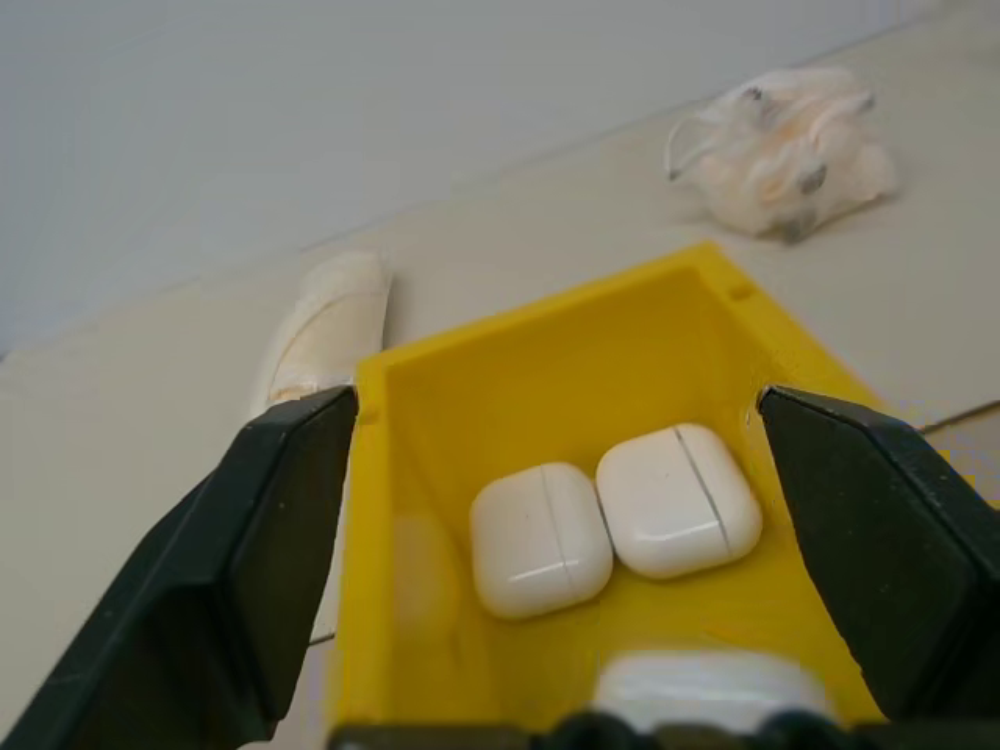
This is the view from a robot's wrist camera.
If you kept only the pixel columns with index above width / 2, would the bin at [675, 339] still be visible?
Yes
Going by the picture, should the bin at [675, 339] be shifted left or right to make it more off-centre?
Right
